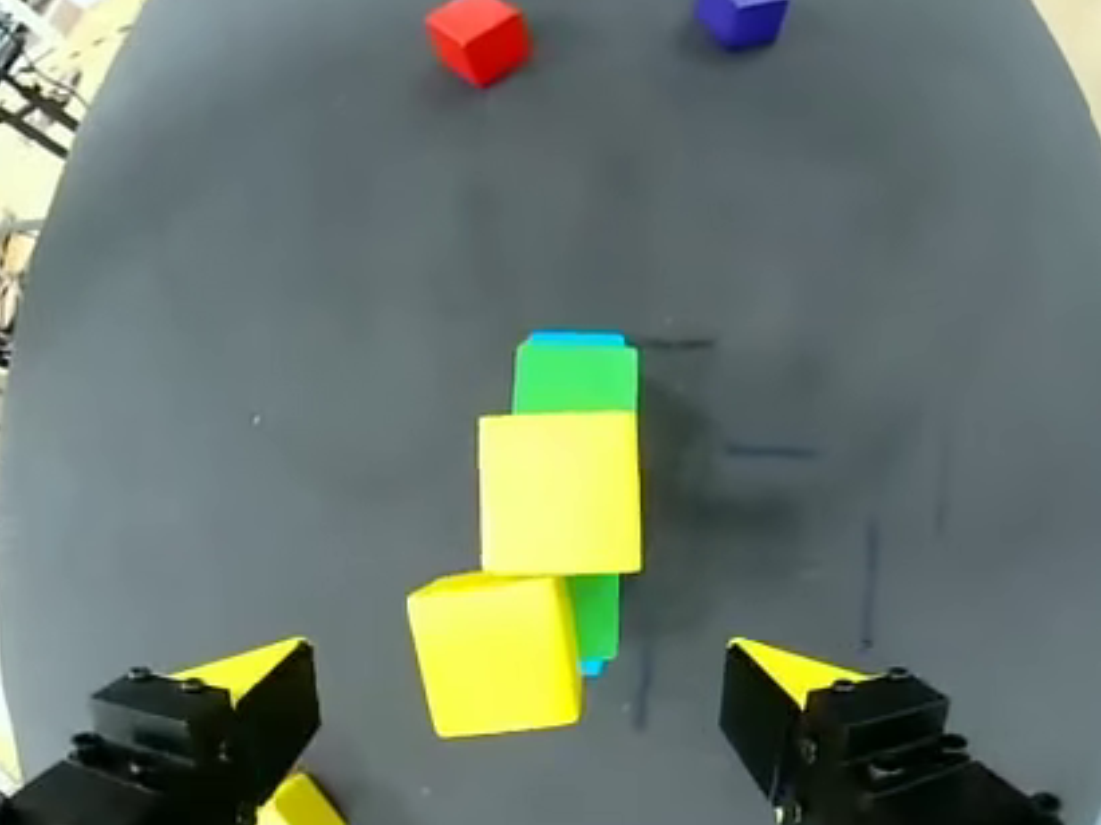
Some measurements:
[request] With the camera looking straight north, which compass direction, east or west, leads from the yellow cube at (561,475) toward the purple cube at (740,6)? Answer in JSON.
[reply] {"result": "east"}
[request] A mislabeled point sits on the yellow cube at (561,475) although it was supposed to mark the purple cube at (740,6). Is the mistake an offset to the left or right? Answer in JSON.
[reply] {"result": "left"}
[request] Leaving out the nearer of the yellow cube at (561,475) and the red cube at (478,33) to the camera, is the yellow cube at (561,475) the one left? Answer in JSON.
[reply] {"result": "no"}
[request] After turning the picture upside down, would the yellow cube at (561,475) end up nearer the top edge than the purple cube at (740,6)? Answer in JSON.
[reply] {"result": "yes"}
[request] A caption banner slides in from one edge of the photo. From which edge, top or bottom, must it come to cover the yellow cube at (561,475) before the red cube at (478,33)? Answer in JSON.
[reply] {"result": "bottom"}
